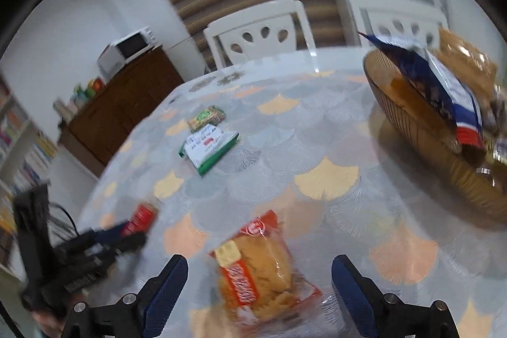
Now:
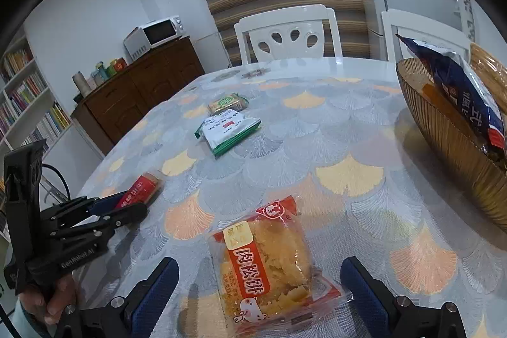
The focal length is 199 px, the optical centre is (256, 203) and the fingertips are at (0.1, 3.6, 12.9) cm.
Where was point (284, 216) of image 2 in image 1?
[265, 232]
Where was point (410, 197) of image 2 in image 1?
[386, 193]
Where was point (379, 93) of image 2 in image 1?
[353, 85]
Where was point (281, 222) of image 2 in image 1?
[262, 238]
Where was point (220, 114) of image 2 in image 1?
[200, 131]
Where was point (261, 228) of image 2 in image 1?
[247, 245]
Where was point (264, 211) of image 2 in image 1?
[247, 229]
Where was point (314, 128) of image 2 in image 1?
[290, 133]
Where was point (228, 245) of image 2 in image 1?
[220, 263]
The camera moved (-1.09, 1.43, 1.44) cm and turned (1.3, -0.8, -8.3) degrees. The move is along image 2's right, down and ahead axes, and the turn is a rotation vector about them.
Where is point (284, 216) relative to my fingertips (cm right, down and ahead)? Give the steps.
Same point in image 1: (265, 232)
Lens distortion: small
Corrected for the turn = (265, 232) rotated by (-1.3, 0.8, 8.3) degrees = (263, 238)
Disparity in y = 238 − 216 = 22 px
Pixels from centre = 238 − 203 = 35 px
Depth = (focal length × move down − pixels from centre × move ahead) ÷ disparity = (199 × 1.43 − 35 × 1.44) ÷ 22 = (284.57 − 50.4) ÷ 22 = 234.17 ÷ 22 = 10.6 cm
Right of the camera = (x − centre x) × depth ÷ focal length = (284 − 256) × 10.6 ÷ 199 = 1.5 cm
Down from the camera = (y − centre y) × depth ÷ focal length = (216 − 203) × 10.6 ÷ 199 = 0.7 cm
Offset = (right, down, depth) − fingertips = (1.5, 0.7, 10.6) − (0.1, 3.6, 12.9) = (1.4, -2.9, -2.3) cm
Between the fingers? no
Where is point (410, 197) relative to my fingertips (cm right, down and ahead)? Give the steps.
Same point in image 1: (386, 193)
Lens distortion: too large to triangulate
Estimated depth ≈ 11.6 cm
Right of the camera ≈ 11.5 cm
Down from the camera ≈ -0.5 cm
Offset = (right, down, depth) − fingertips = (11.5, -0.5, 11.6) − (0.1, 3.6, 12.9) = (11.4, -4.1, -1.3) cm
Between the fingers? no
